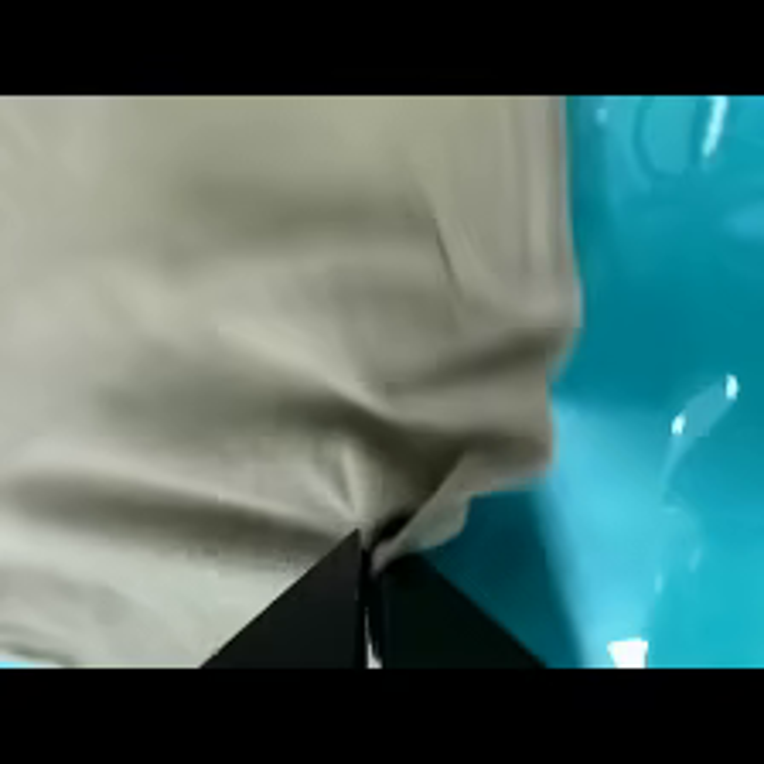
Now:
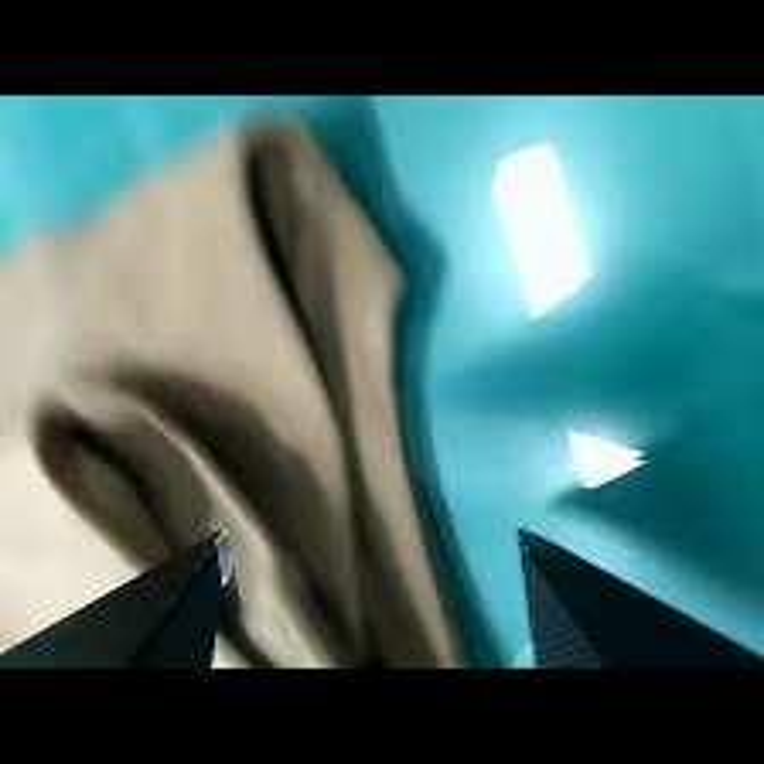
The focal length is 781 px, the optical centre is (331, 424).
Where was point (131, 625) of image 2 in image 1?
on the gripper
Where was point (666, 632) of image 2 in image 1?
on the gripper
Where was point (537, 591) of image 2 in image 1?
on the gripper
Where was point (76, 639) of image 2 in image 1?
on the gripper
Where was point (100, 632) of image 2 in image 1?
on the gripper
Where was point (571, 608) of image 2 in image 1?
on the gripper
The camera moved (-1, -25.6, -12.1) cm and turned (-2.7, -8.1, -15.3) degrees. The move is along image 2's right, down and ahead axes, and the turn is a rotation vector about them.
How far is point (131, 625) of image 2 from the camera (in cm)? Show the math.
Same point in image 1: it moves with the camera, so can't triangulate
Depth by eye ≈ 12.1 cm
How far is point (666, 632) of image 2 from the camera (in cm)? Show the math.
Same point in image 1: it moves with the camera, so can't triangulate
Depth by eye ≈ 11.5 cm
